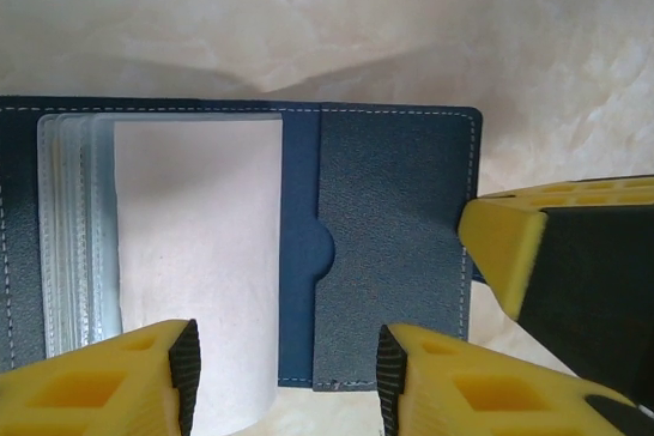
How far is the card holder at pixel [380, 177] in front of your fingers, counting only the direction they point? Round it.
Roughly 8 cm.
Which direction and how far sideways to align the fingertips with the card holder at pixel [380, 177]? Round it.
3 cm to the right, more or less.
